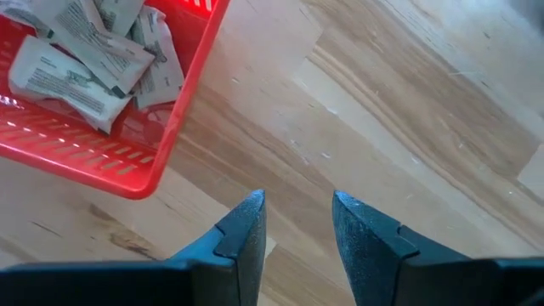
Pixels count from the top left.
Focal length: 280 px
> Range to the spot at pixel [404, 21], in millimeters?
181mm
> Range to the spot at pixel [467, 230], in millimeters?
192mm
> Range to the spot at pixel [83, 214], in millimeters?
165mm
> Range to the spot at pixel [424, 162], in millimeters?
187mm
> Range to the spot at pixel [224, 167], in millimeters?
173mm
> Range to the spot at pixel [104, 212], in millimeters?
166mm
